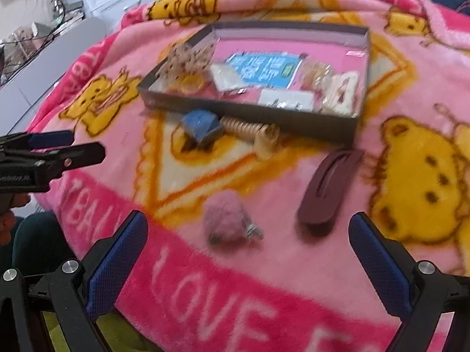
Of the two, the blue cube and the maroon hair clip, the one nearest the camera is the maroon hair clip.
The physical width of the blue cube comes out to 3.7 cm.
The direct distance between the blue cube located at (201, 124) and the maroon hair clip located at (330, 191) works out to 14.9 cm.
